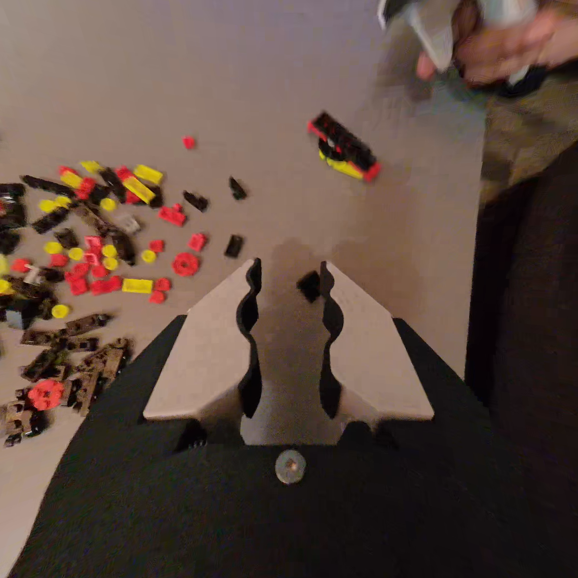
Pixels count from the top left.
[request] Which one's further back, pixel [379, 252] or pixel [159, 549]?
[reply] pixel [379, 252]
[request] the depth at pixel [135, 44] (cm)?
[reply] approximately 21.2 centimeters
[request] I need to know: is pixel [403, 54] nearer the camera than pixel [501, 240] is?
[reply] no
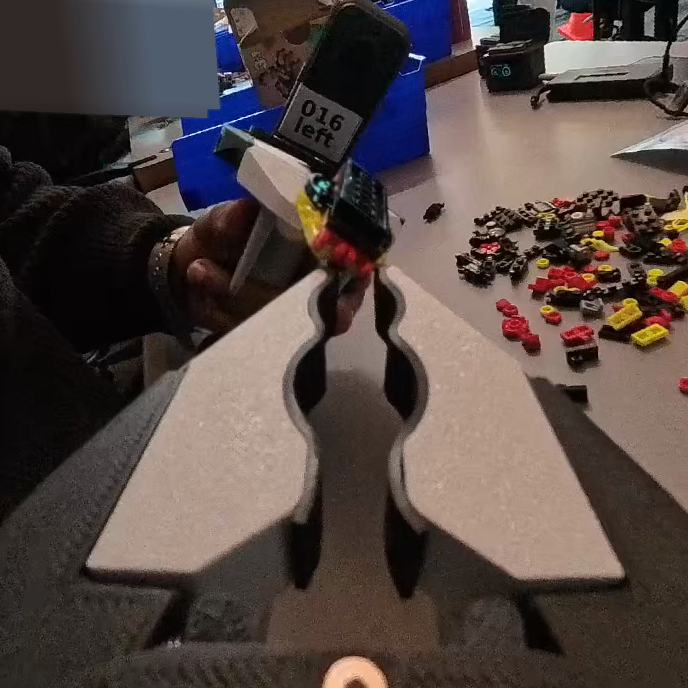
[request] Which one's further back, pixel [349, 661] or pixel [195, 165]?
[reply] pixel [195, 165]
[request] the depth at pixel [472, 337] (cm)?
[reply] approximately 10.4 centimeters
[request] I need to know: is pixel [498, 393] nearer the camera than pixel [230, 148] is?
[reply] yes
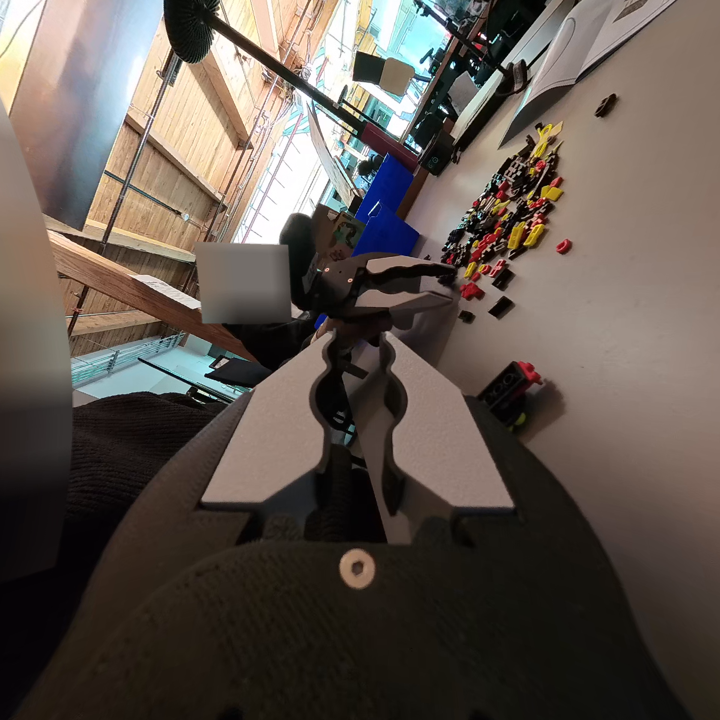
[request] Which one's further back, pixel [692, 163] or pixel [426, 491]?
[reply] pixel [692, 163]
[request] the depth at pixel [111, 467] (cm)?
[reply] approximately 25.4 centimeters
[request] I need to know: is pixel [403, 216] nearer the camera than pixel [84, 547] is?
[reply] no
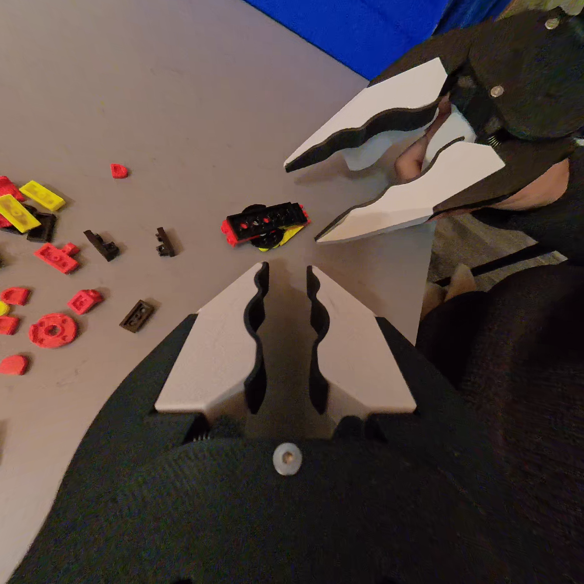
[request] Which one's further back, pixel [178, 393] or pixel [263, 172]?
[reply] pixel [263, 172]
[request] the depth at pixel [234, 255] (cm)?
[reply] approximately 16.2 centimeters
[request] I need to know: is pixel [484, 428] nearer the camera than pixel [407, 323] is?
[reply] yes
